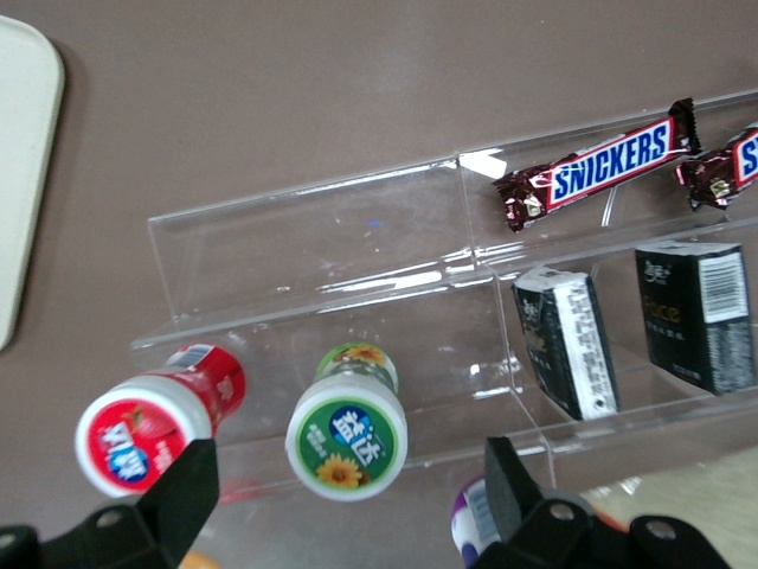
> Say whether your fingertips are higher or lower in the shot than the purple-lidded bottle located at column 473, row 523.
Higher
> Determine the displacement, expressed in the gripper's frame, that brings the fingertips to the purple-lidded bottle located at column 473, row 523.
Right 4.8cm, down 5.6cm and forward 3.7cm
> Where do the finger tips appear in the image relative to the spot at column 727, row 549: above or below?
Above
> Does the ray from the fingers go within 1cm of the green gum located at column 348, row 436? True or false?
False
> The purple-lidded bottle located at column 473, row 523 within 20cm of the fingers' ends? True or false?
True
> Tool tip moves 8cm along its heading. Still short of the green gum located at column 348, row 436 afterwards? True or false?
False
